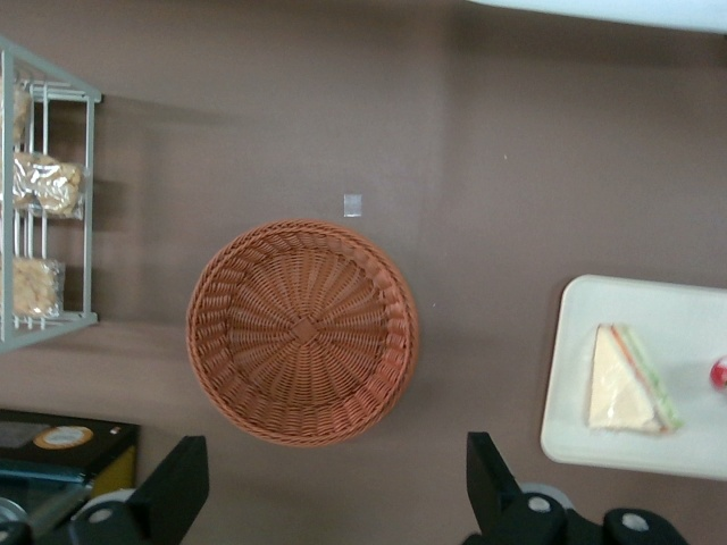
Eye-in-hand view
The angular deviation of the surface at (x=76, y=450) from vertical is 1°.
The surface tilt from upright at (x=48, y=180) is 75°.
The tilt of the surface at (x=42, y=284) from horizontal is 14°.
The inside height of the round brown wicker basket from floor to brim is 4.6cm.
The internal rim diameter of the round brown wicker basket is 27.5cm.
